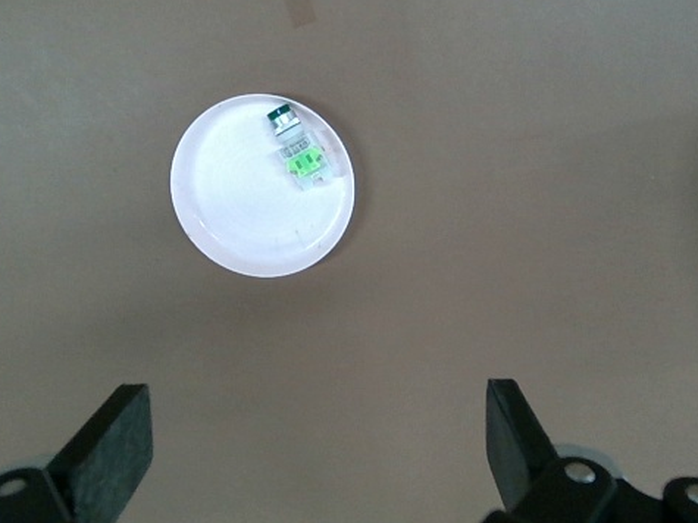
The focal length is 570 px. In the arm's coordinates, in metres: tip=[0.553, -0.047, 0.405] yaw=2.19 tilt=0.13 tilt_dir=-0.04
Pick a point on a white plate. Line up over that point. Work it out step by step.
White plate: at (244, 212)
Where the gripper would land: (380, 163)
Gap right in the picture ≈ -0.138 m
Gap up in the picture ≈ -0.049 m
Picture right, in the arm's axes = (cos(yaw), sin(yaw)) = (cos(2.19), sin(2.19)) = (-0.580, 0.814)
Picture up, in the arm's axes = (-sin(yaw), cos(yaw)) = (-0.814, -0.580)
Move = gap right × picture right + gap up × picture up = -0.138 × (-0.580, 0.814) + (-0.049) × (-0.814, -0.580) = (0.120, -0.084) m
New position = tip + move = (0.553, -0.047) + (0.120, -0.084) = (0.673, -0.131) m
Length of the move = √(0.120² + (-0.084)²) = 0.146 m
Lined up before the move (within 0.02 m)? 0.146 ≥ 0.02, so no
